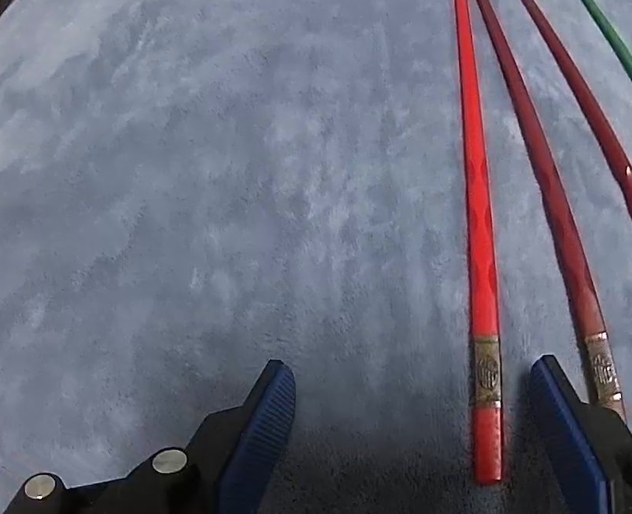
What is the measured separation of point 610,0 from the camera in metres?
0.19

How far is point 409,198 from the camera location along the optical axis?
14.8 centimetres

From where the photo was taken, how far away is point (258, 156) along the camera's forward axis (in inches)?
6.34

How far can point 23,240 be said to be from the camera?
0.16 m

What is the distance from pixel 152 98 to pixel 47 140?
51mm

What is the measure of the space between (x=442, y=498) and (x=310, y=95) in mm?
141

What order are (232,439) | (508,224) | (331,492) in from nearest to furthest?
(232,439), (331,492), (508,224)

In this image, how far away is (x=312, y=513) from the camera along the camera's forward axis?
0.364 ft

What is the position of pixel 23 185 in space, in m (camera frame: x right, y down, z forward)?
(-0.122, -0.027, 0.169)

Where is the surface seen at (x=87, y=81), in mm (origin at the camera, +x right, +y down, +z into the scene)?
(-109, -77, 192)

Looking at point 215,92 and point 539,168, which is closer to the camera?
point 539,168

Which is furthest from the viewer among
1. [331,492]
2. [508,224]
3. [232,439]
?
[508,224]

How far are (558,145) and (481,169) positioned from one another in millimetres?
35

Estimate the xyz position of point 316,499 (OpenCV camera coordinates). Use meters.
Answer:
(-0.002, 0.062, 0.112)

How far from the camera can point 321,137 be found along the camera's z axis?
6.38 inches

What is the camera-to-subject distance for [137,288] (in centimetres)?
14.4

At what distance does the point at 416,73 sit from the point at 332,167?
0.06 m

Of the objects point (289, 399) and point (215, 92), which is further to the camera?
point (215, 92)

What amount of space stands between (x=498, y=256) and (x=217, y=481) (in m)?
0.10

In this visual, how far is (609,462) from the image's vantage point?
6.8 centimetres

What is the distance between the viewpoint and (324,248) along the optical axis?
14.3 centimetres

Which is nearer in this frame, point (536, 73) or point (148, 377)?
point (148, 377)

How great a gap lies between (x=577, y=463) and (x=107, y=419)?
123 millimetres
